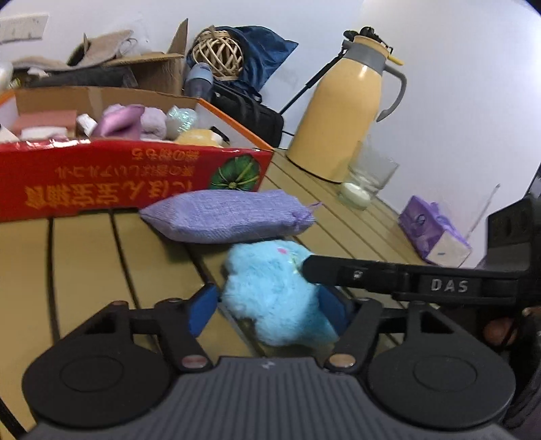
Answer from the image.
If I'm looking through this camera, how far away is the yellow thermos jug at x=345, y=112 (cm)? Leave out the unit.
41.8
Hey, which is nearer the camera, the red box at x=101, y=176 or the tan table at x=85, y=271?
tan table
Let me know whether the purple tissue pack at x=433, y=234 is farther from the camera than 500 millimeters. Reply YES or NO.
NO
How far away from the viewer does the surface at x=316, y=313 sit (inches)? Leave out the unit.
5.6
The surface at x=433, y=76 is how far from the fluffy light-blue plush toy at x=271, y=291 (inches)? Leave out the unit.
74.4
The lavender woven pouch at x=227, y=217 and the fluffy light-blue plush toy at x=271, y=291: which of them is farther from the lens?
lavender woven pouch
